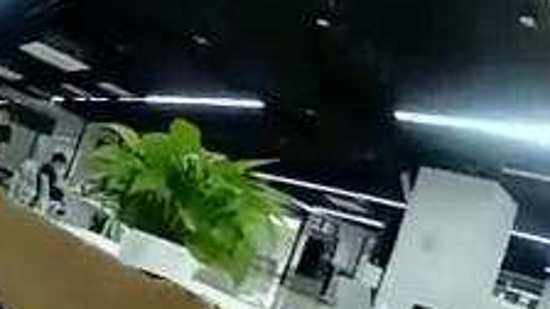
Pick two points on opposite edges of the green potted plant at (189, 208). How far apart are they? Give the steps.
True size: about 34.5 cm
Edges: (95, 157), (258, 246)
Size in the image = sqrt((258 - 95)^2 + (246 - 157)^2) = 186 px
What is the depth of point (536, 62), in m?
2.741
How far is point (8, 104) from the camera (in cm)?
533.3
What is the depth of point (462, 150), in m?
4.784
